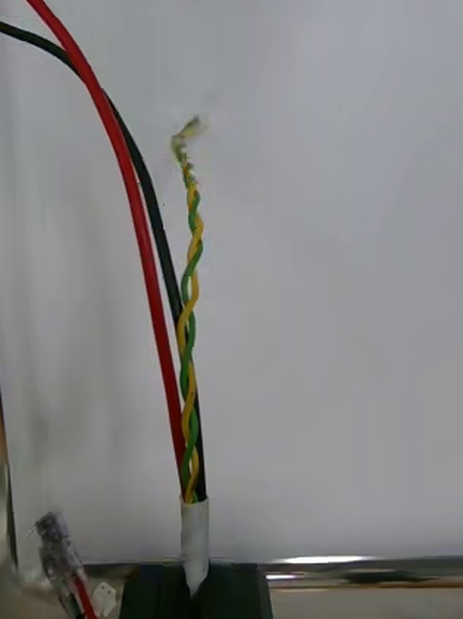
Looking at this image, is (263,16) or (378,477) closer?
(263,16)

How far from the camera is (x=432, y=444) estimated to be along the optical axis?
0.185 m

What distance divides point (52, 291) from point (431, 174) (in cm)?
10.9

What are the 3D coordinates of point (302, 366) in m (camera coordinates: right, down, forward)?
(0.021, 0.017, 0.173)

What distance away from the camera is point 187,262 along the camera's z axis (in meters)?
0.161

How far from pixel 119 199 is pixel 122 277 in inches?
0.86

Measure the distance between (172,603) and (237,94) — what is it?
0.116 metres

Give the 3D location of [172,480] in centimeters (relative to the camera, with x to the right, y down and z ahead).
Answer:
(-1.9, 5.4, 18.3)

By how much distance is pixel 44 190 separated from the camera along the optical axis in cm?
15.3

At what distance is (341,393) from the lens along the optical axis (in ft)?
0.581

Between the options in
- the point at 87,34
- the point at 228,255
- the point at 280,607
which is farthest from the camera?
the point at 280,607

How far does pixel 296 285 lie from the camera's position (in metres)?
0.165

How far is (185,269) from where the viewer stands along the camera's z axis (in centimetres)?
16.0

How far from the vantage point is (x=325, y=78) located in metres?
0.148

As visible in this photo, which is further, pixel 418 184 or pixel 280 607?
pixel 280 607

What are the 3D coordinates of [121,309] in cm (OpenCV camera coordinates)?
(-3.2, 0.0, 16.5)

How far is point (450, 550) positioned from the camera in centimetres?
19.9

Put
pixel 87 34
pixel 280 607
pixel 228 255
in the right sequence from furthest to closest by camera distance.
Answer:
pixel 280 607, pixel 228 255, pixel 87 34

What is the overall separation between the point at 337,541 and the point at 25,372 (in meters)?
0.115

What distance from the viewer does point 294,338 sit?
0.559 ft

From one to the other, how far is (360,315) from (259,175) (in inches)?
1.96

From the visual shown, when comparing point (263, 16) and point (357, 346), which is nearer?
point (263, 16)

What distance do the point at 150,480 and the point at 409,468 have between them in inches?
3.22
